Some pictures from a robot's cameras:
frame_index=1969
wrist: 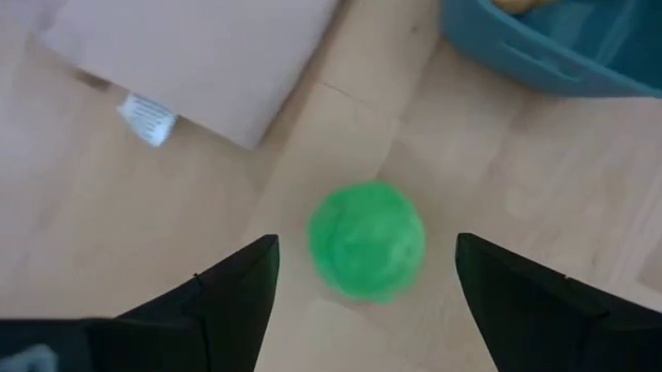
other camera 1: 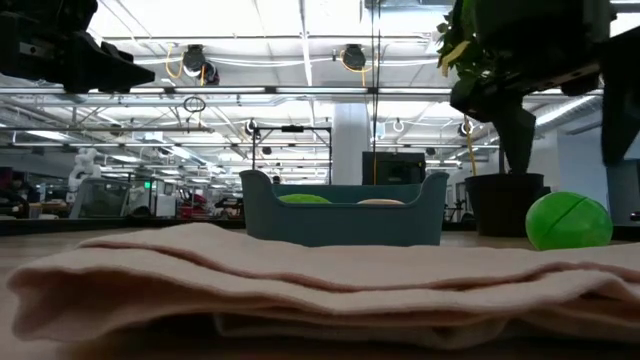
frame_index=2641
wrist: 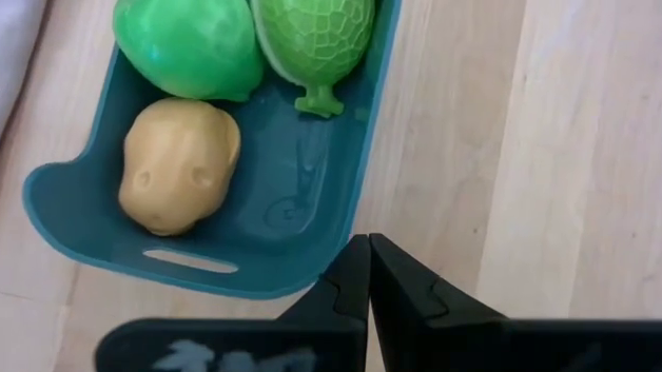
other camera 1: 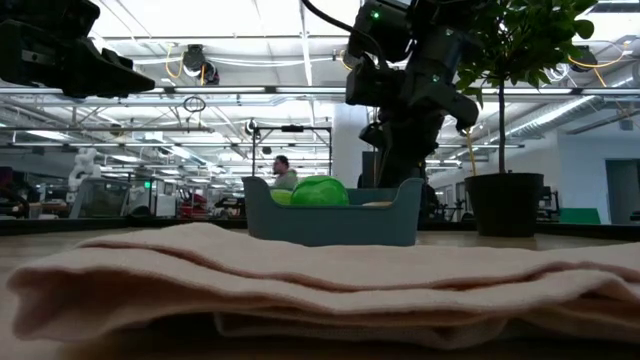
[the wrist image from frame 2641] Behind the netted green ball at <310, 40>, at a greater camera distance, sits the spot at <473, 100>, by 0.038 m.
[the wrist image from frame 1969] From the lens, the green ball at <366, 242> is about 0.119 m away.
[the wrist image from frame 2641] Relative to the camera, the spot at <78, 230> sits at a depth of 0.113 m.
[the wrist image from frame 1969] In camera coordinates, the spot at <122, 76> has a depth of 0.144 m.
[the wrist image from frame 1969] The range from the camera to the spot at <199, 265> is 0.169 m.
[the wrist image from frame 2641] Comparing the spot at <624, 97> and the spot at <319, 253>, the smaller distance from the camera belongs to the spot at <319, 253>.
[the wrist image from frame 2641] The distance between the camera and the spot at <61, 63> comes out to 0.162 m.
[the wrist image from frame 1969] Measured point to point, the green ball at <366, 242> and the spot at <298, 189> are 0.056 m apart.
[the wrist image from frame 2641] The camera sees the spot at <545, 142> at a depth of 0.163 m.
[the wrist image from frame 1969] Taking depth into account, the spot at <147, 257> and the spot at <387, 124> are 0.136 m apart.
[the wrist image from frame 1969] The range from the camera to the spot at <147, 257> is 0.170 m.
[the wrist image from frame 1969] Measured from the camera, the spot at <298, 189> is 0.164 m away.
